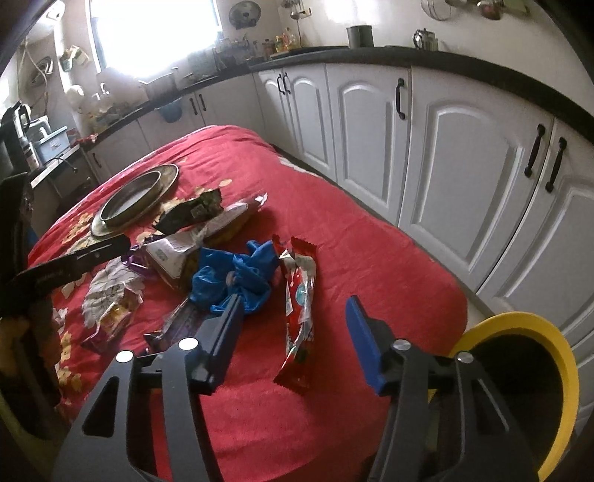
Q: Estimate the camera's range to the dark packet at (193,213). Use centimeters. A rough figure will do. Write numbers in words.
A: Twenty centimetres
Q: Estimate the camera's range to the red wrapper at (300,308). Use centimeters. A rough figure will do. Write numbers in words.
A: Thirteen centimetres
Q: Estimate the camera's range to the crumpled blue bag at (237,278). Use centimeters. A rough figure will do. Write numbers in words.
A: Sixteen centimetres
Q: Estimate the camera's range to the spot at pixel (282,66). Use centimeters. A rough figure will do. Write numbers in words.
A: Ninety-one centimetres
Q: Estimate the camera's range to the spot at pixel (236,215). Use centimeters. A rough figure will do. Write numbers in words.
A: Twenty-one centimetres
